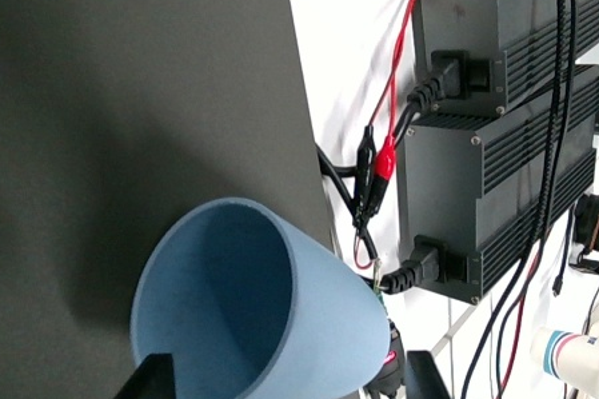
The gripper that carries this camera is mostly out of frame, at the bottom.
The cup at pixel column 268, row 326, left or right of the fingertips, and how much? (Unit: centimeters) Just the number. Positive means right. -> -1.4
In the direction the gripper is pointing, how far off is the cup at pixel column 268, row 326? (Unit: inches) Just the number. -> 2.5
